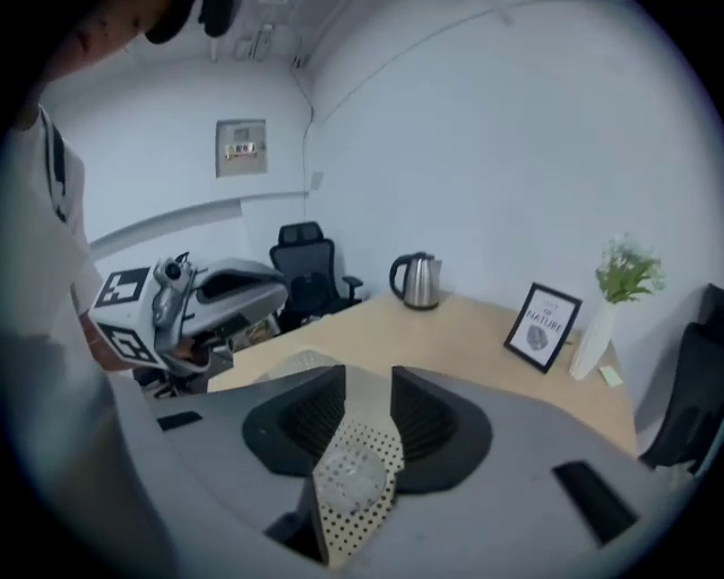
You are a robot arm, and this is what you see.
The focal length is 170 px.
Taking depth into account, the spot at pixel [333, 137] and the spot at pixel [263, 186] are 2.6ft apart.
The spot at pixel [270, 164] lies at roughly 4.3ft from the camera.
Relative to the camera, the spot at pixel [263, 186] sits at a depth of 4.4ft.
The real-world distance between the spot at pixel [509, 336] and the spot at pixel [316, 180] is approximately 5.8ft.
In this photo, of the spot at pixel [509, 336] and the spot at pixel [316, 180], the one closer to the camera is the spot at pixel [509, 336].
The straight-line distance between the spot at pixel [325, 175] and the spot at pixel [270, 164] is 1.9ft.
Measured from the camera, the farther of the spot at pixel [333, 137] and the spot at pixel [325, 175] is the spot at pixel [325, 175].
